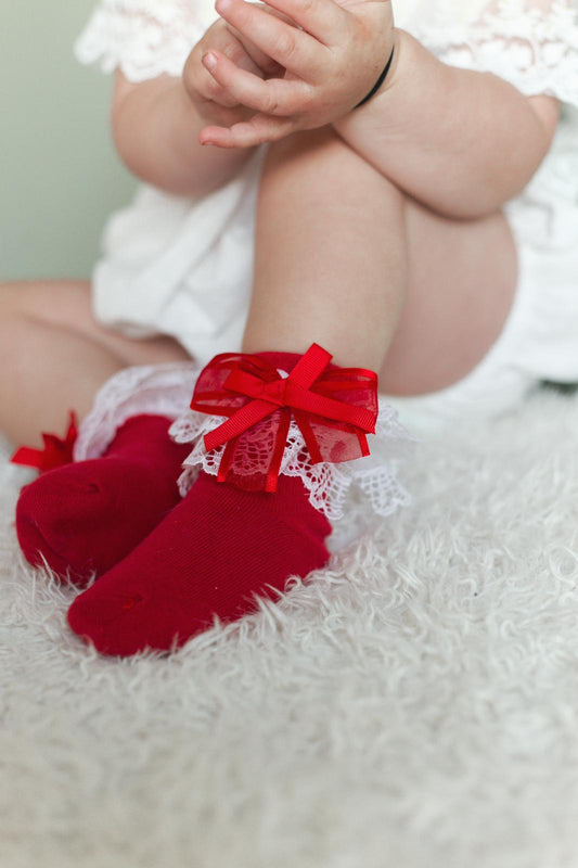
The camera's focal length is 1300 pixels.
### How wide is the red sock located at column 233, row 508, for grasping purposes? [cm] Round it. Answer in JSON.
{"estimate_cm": 5}

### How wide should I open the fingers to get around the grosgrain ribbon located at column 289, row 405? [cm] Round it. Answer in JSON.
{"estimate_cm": 6}

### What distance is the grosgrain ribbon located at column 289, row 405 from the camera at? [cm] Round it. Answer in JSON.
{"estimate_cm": 45}

